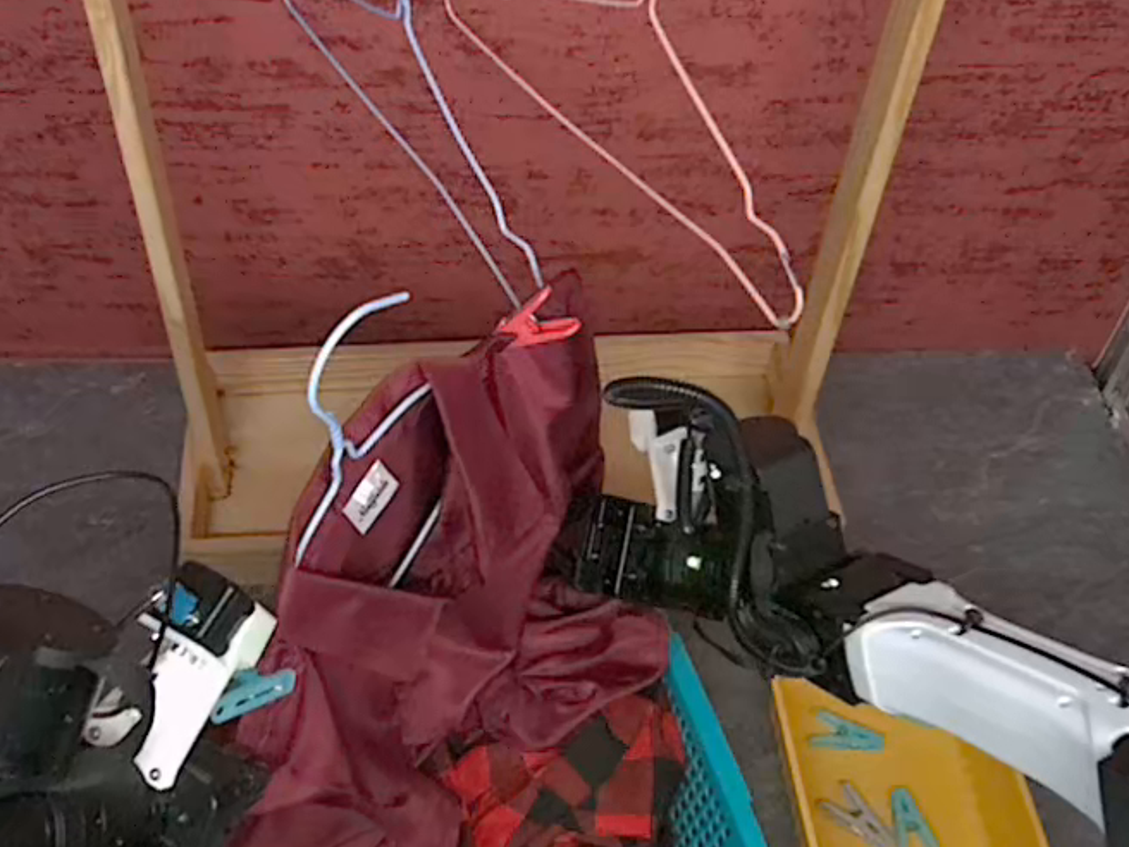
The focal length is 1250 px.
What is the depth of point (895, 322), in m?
1.21
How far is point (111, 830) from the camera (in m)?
0.51
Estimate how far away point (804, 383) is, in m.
1.05
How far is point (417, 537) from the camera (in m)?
0.71
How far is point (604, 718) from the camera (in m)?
0.83
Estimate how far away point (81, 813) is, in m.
0.50
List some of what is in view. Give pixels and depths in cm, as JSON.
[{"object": "pink wire hanger", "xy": [789, 326], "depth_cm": 78.5}]
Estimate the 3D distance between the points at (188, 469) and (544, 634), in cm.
41.1
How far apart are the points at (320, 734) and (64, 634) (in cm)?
20.8
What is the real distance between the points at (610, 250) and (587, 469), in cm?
29.4
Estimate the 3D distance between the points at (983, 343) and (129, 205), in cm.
83.7
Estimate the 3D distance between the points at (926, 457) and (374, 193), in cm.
56.8
